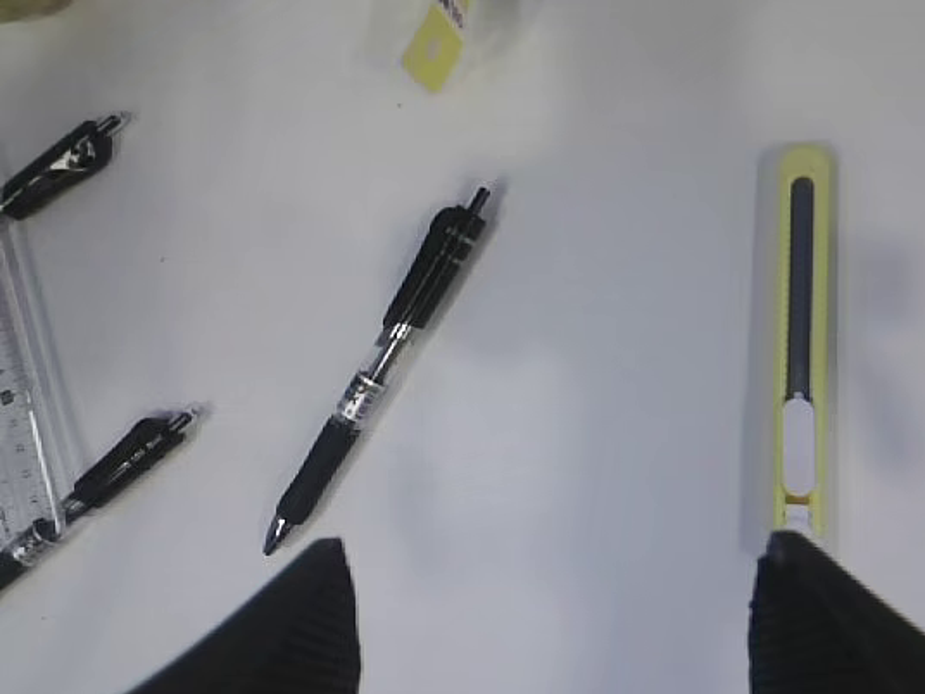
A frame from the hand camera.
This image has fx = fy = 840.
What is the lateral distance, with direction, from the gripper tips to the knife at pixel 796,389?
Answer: Right 75mm
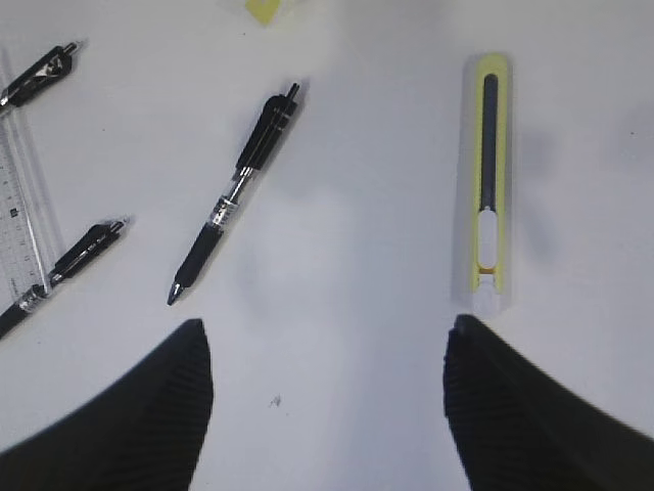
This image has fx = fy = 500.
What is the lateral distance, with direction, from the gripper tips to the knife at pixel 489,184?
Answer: Right 83mm
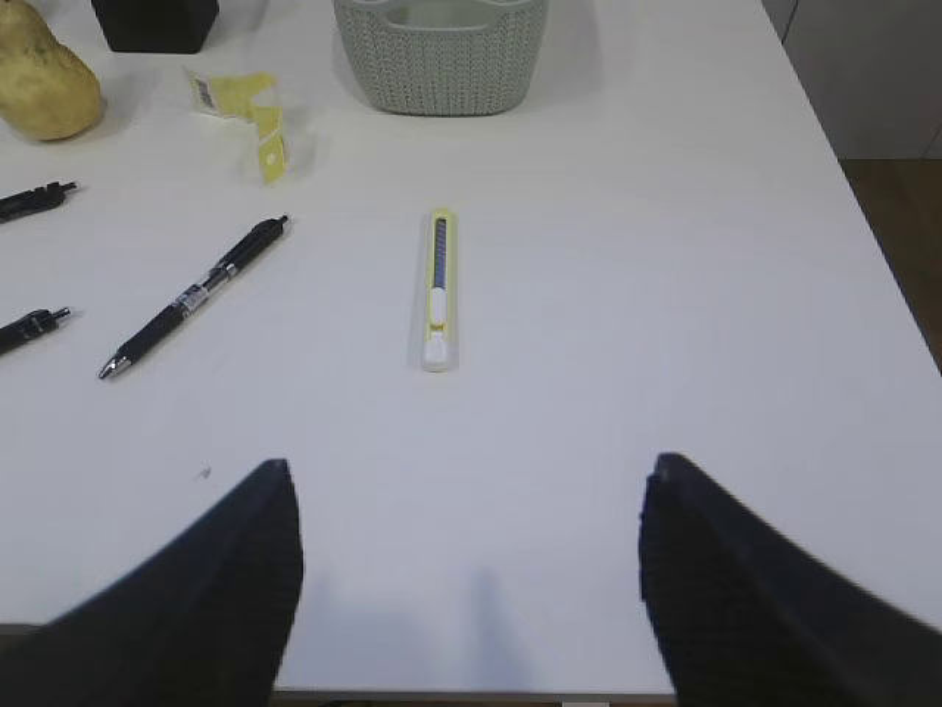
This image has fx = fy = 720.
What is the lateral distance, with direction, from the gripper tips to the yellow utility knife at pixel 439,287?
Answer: Left 10mm
